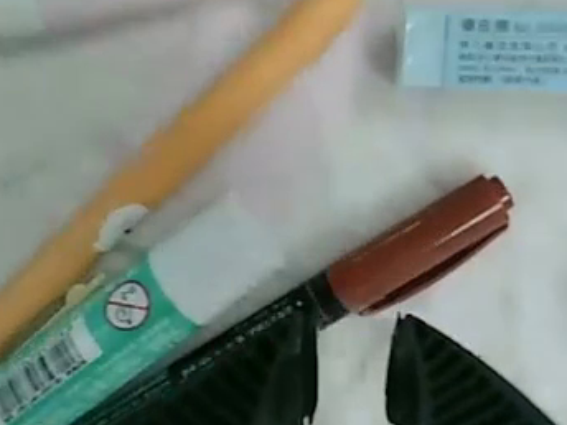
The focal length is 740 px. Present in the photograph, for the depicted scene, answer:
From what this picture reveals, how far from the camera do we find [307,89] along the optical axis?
17.0 cm

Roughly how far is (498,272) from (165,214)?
0.08 meters

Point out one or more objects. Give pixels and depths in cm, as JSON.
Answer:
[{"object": "brown pen", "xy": [414, 247], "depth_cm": 16.2}]

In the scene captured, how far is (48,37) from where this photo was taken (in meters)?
0.18

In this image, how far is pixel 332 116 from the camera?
17.0 centimetres

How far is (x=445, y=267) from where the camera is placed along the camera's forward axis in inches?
6.48

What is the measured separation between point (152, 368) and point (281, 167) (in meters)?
0.06

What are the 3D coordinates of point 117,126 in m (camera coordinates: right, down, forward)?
(-0.038, -0.020, 0.176)

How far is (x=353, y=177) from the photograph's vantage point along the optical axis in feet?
0.56

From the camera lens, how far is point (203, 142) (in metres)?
0.17

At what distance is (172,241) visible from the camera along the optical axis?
171 millimetres

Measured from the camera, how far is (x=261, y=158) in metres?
0.17

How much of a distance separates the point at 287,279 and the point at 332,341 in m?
0.02

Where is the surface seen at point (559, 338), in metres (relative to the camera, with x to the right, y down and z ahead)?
(0.065, 0.030, 0.170)

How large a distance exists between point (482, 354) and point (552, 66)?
0.07m
